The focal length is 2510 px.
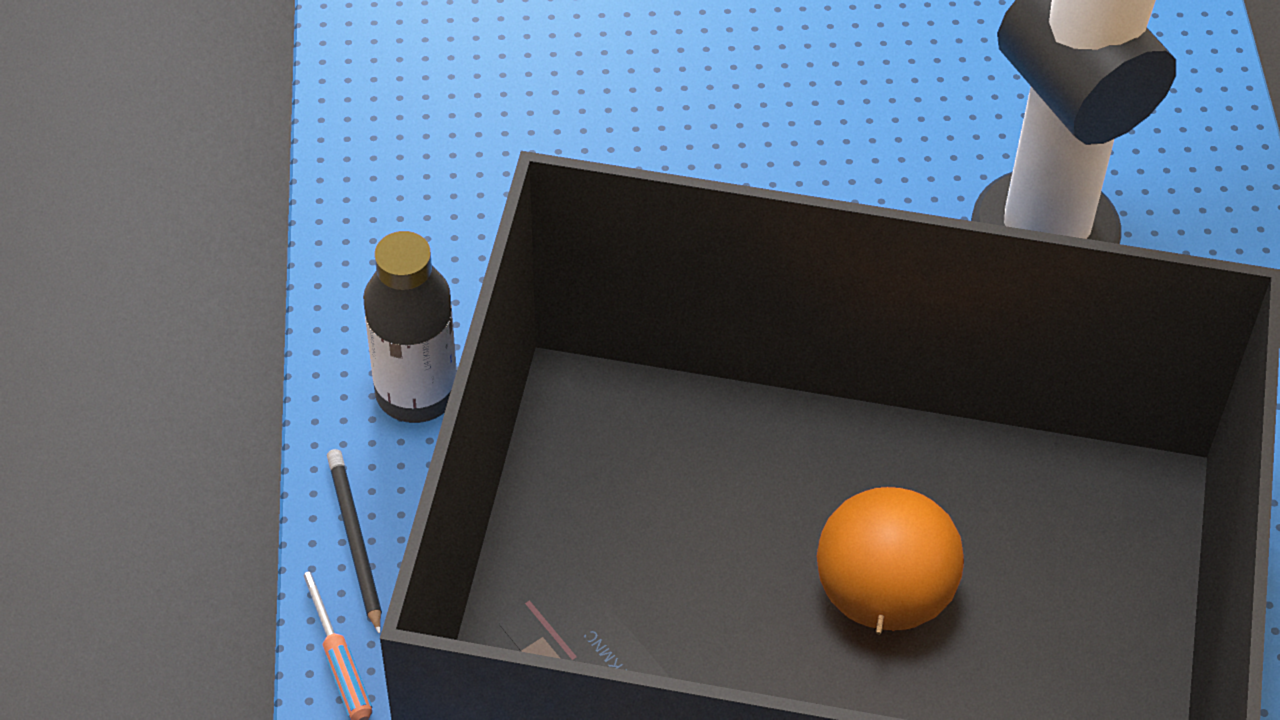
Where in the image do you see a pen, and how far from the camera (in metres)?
(355,537), 1.373 metres

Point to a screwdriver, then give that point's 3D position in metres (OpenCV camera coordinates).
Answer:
[341,662], at (-0.157, 0.159, 1.323)

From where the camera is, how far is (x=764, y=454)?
4.644ft

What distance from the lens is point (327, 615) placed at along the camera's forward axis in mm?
1345

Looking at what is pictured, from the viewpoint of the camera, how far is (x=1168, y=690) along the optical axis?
1331 millimetres

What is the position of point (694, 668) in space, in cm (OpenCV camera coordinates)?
(2.9, 16.4, 133.5)

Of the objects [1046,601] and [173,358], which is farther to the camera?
[173,358]

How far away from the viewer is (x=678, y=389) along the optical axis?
56.72 inches

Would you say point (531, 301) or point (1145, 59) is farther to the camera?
point (531, 301)

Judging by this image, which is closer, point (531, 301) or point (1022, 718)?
point (1022, 718)

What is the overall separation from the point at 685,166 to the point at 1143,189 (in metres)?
0.281

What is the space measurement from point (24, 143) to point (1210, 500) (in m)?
1.399

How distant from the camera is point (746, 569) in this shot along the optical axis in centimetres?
137.1

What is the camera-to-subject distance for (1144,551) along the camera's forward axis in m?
1.381

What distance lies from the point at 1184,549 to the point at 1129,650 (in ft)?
0.242

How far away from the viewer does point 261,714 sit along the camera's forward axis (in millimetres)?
2052

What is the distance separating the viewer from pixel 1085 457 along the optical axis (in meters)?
1.417

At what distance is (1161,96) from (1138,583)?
265 millimetres

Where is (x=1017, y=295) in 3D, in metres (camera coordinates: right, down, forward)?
(0.201, -0.034, 1.334)
